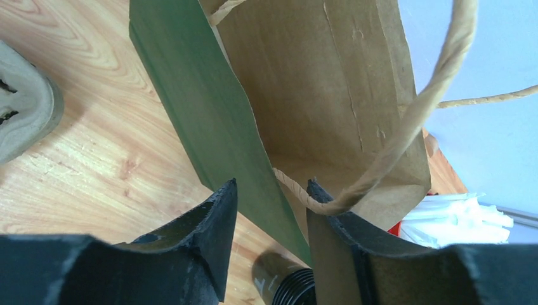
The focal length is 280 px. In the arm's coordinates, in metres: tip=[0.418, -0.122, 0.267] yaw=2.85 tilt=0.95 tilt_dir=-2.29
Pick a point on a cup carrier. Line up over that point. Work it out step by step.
Cup carrier: at (22, 105)
Spot straight below the gripper: (271, 187)
Gap right in the image: about -0.146 m
Gap up in the image: about 0.054 m
Image right, in the arm's axes = (cos(yaw), sin(yaw)) = (cos(2.85), sin(2.85)) = (-0.958, 0.287)
Image up, in the arm's axes = (-sin(yaw), cos(yaw)) = (-0.287, -0.958)
Move = gap right * image right + gap up * image up = -0.146 * (-0.958, 0.287) + 0.054 * (-0.287, -0.958) = (0.124, -0.094) m
New position = tip + move = (0.418, -0.122) + (0.124, -0.094) = (0.542, -0.216) m
Distance to move = sqrt(0.124^2 + (-0.094)^2) = 0.156 m
Already lined up (within 0.02 m)? 0.156 >= 0.02, so no
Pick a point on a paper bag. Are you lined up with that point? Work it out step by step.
Paper bag: at (318, 95)
Spot straight below the gripper: (271, 187)
Gap right in the image: about 0.091 m
Gap up in the image: about 0.067 m
Image right, in the arm's axes = (cos(yaw), sin(yaw)) = (cos(2.85), sin(2.85)) = (-0.958, 0.287)
Image up, in the arm's axes = (-sin(yaw), cos(yaw)) = (-0.287, -0.958)
Move = gap right * image right + gap up * image up = 0.091 * (-0.958, 0.287) + 0.067 * (-0.287, -0.958) = (-0.106, -0.038) m
New position = tip + move = (0.418, -0.122) + (-0.106, -0.038) = (0.312, -0.160) m
Distance to move = sqrt((-0.106)^2 + (-0.038)^2) = 0.113 m
Lined up (within 0.02 m)? 0.113 >= 0.02, so no
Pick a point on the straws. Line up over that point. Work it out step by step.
Straws: at (453, 216)
Spot straight below the gripper: (271, 187)
Gap right in the image: about 0.273 m
Gap up in the image: about -0.062 m
Image right, in the arm's axes = (cos(yaw), sin(yaw)) = (cos(2.85), sin(2.85)) = (-0.958, 0.287)
Image up, in the arm's axes = (-sin(yaw), cos(yaw)) = (-0.287, -0.958)
Move = gap right * image right + gap up * image up = 0.273 * (-0.958, 0.287) + (-0.062) * (-0.287, -0.958) = (-0.244, 0.138) m
New position = tip + move = (0.418, -0.122) + (-0.244, 0.138) = (0.174, 0.016) m
Distance to move = sqrt((-0.244)^2 + 0.138^2) = 0.280 m
Already lined up (within 0.02 m)? 0.280 >= 0.02, so no
